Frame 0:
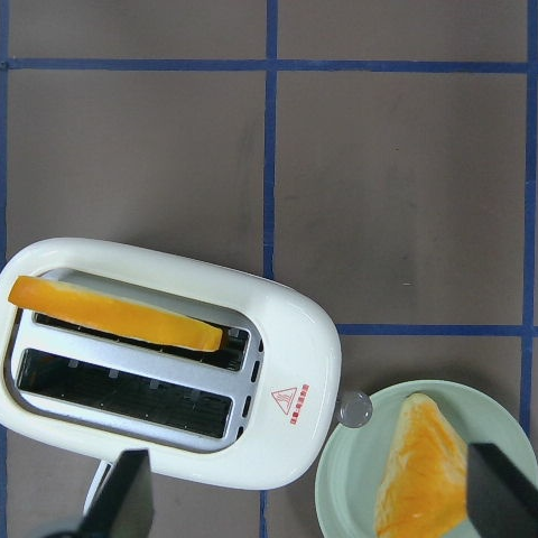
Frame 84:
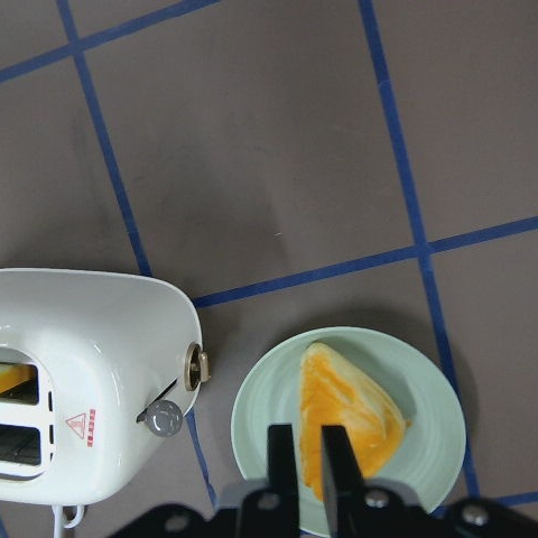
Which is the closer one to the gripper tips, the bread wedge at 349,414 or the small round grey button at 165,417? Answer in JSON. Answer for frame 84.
{"estimate": "small round grey button"}
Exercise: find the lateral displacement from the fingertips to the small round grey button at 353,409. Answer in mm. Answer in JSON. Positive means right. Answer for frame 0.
{"right_mm": 43}
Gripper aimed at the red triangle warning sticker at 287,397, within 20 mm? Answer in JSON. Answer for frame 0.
{"estimate": false}
